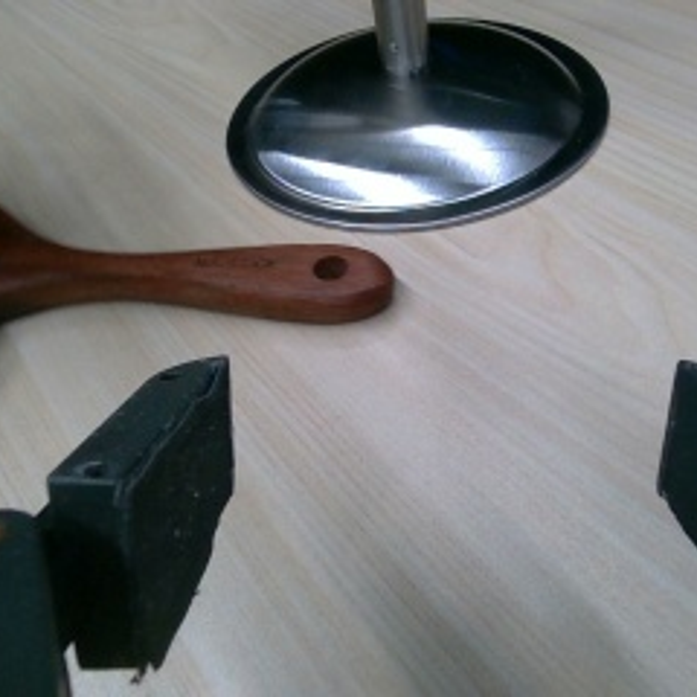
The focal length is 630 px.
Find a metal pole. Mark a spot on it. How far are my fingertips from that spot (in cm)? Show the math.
Where the fingertips would meet: at (435, 385), depth: about 11.2 cm
Metal pole: at (402, 59), depth: about 23.0 cm
Forward = object depth - fingertip depth = 23.0 - 11.2 = 11.8 cm
Right of the fingertips: about -0.3 cm
Down from the fingertips: about -11.2 cm
Straight-line distance = sqrt(forward^2 + right^2 + down^2) = sqrt(11.8^2 + (-0.3)^2 + (-11.2)^2) = 16.3 cm
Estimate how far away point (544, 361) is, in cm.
16.6
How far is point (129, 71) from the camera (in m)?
0.30
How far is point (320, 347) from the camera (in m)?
0.18
